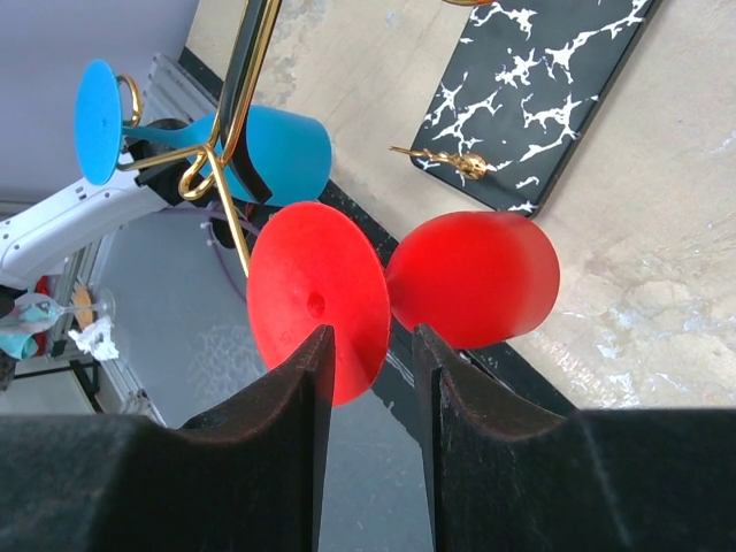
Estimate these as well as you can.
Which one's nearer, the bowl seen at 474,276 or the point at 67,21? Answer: The bowl seen at 474,276.
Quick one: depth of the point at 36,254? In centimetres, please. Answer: 48.9 centimetres.
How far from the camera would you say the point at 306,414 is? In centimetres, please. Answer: 8.3 centimetres.
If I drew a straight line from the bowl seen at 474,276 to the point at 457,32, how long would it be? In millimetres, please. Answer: 316 millimetres.
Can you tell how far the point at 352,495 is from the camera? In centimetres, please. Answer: 54.6 centimetres.
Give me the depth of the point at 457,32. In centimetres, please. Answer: 42.9 centimetres.
